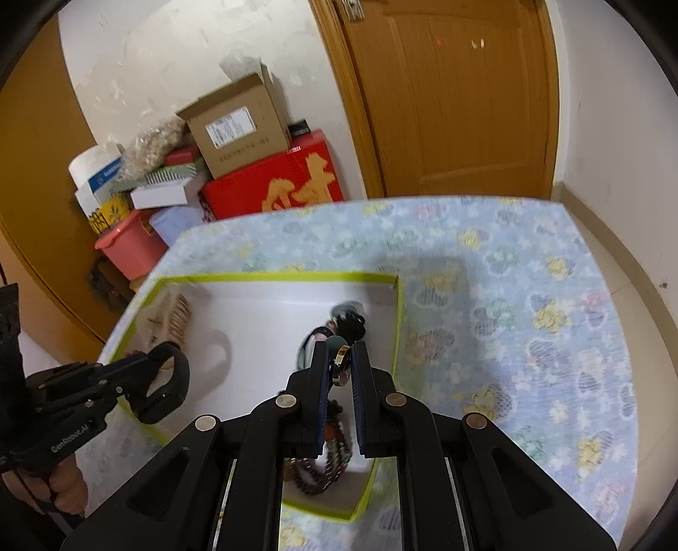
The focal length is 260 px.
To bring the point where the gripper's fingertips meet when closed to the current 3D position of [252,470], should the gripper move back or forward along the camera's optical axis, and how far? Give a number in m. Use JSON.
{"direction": "back", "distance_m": 0.079}

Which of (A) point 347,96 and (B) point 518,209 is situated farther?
(A) point 347,96

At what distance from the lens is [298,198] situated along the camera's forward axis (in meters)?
0.754

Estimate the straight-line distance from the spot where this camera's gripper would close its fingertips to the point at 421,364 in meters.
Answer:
0.063

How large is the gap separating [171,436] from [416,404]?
20.4 cm

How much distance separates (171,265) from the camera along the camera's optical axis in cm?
34.6

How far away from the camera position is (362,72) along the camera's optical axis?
581 millimetres

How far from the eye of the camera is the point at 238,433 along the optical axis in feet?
0.226

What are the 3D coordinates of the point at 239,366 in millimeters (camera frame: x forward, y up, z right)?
(192, -66, -79)

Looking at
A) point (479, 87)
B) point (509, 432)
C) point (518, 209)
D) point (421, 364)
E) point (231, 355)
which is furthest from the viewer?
point (479, 87)

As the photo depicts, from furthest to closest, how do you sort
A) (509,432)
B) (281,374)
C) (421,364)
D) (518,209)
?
1. (518,209)
2. (281,374)
3. (421,364)
4. (509,432)

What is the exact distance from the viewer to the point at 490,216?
0.760 ft

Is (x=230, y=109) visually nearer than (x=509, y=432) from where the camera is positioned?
No

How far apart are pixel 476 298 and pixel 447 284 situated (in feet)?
0.087

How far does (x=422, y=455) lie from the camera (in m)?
0.055

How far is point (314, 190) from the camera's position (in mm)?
741

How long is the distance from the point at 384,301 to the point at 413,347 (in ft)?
0.133

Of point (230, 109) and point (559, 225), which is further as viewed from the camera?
point (230, 109)

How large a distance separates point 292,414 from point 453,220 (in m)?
0.239

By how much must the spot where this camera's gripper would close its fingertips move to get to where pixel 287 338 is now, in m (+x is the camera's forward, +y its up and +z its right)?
(0.070, -0.006, -0.041)

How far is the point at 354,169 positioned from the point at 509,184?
0.681 m

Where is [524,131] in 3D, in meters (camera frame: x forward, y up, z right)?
(0.697, 0.606, 0.739)

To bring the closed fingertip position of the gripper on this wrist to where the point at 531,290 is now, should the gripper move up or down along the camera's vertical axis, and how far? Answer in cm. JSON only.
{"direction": "up", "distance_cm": 3.2}

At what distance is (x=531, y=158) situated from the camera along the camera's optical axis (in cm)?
78.3

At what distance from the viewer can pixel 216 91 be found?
1.557 ft

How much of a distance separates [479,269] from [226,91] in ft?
2.259

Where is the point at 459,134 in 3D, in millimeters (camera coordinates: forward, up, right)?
(733, 528, 427)
